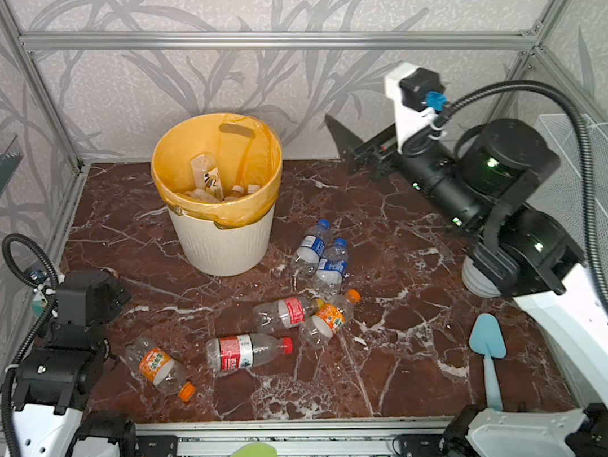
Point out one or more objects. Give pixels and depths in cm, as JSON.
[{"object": "blue cap water bottle", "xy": [312, 248], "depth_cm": 97.4}]
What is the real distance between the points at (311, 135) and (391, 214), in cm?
32.1
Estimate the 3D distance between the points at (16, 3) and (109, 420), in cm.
86.5
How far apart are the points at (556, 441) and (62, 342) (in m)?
0.61
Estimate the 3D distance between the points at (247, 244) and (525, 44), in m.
0.79
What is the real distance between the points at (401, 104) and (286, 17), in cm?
61.5
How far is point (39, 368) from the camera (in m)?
0.49
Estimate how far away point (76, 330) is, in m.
0.53
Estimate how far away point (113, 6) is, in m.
0.92
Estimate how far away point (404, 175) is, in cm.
48.1
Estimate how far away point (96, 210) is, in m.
1.12
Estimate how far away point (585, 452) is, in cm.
43.3
